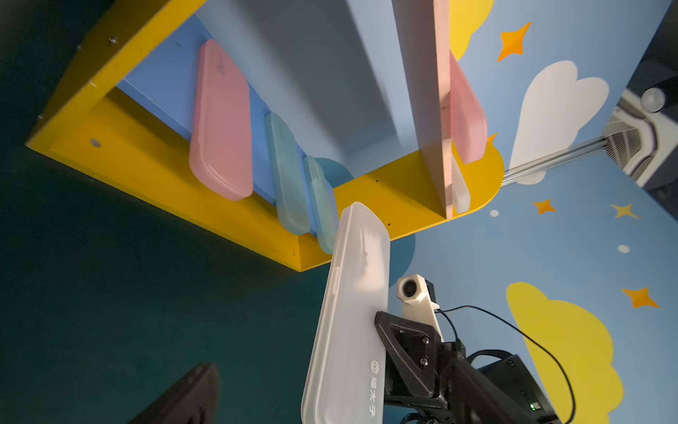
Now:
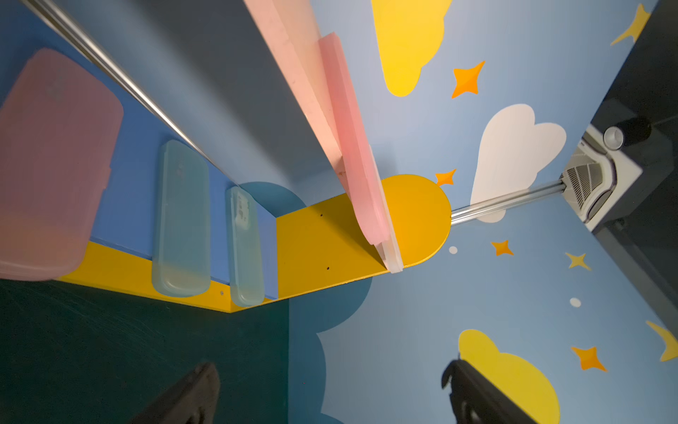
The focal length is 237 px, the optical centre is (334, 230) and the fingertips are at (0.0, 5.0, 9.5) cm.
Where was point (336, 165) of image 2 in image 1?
[443, 100]
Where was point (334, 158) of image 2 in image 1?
[444, 92]
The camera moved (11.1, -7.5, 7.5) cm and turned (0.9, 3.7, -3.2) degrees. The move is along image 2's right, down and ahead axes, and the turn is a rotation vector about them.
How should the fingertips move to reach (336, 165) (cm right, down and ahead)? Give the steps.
Same point in image 1: (443, 100)
Lens distortion: small
With the camera's turn undone = (443, 100) rotated by (-0.9, -3.7, 3.2) degrees = (431, 114)
Parallax in x = 431 - 336 = 95 px
Pixels from centre = 431 - 334 = 97 px
Depth = (focal length * move right - pixels from centre * move ahead) / parallax = (237 * 11.1 - 97 * 7.5) / 95 = (2630.7 - 727.5) / 95 = 1903.2 / 95 = 20.0 cm
Right of the camera ~ 0.2 cm
Down from the camera ~ -5.1 cm
Offset = (right, down, depth) - fingertips = (0.2, -5.1, 20.0) - (0.0, 5.0, 9.5) = (0.2, -10.1, 10.5) cm
Between the fingers? no
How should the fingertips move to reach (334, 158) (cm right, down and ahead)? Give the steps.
Same point in image 1: (444, 92)
Lens distortion: small
With the camera's turn undone = (444, 92) rotated by (-0.9, -3.7, 3.2) degrees = (432, 106)
Parallax in x = 432 - 334 = 98 px
Pixels from centre = 432 - 334 = 98 px
Depth = (focal length * move right - pixels from centre * move ahead) / parallax = (237 * 11.1 - 98 * 7.5) / 98 = (2630.7 - 735) / 98 = 1895.7 / 98 = 19.3 cm
Right of the camera ~ 0.0 cm
Down from the camera ~ -5.5 cm
Offset = (right, down, depth) - fingertips = (0.0, -5.5, 19.3) - (0.0, 5.0, 9.5) = (0.0, -10.5, 9.8) cm
Between the fingers? no
